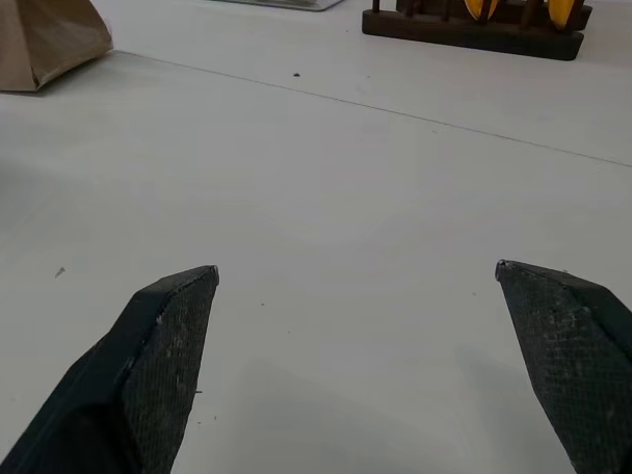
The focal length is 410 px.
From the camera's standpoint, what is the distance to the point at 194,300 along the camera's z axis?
0.09m

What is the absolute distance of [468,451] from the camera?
117mm

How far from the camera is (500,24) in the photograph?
1.308ft

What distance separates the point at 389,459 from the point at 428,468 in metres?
0.01

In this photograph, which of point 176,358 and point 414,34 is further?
point 414,34

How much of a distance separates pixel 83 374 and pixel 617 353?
0.08 meters

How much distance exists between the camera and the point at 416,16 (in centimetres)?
42.1

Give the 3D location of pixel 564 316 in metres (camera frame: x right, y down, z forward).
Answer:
(0.047, 0.015, 0.076)

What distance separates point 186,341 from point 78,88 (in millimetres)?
342

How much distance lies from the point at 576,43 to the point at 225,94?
317 millimetres

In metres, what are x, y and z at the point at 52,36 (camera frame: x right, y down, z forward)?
(-0.213, -0.162, 0.329)

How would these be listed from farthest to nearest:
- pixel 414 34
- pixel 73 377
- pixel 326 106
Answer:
1. pixel 414 34
2. pixel 326 106
3. pixel 73 377

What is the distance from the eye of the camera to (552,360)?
79mm

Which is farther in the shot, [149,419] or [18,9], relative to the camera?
[18,9]

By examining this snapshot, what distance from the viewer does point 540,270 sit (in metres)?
0.09

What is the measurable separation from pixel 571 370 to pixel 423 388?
6.5 centimetres

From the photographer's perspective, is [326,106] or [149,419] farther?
[326,106]

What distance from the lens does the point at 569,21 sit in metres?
0.36

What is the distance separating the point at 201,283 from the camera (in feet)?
0.30

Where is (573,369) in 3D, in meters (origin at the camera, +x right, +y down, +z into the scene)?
(0.046, 0.024, 0.073)

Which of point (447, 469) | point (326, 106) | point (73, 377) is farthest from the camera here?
point (326, 106)

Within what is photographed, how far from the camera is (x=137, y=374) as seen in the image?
62 mm
